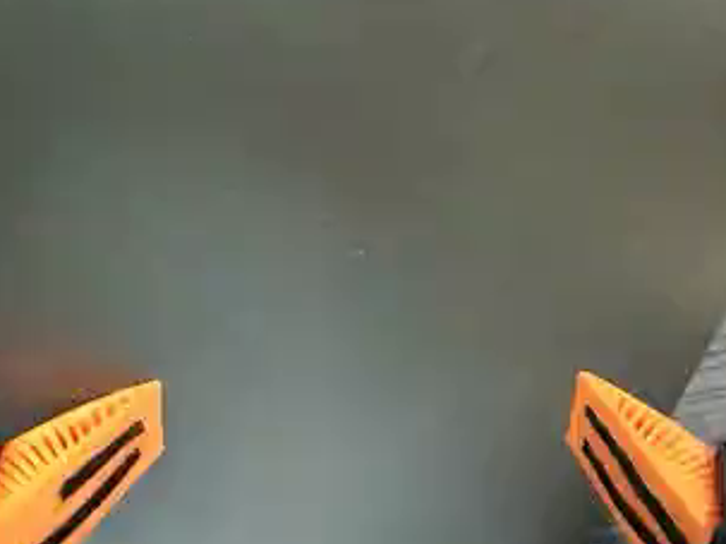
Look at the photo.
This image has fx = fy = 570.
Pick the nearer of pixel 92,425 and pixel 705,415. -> pixel 92,425
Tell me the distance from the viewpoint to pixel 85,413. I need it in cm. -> approx. 14.9 cm
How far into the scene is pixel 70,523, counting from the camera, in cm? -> approx. 14.4 cm
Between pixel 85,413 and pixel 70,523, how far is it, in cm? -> approx. 2.7 cm
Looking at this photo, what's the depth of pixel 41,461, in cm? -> approx. 13.2 cm
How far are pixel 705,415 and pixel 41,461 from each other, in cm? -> approx. 114.5 cm
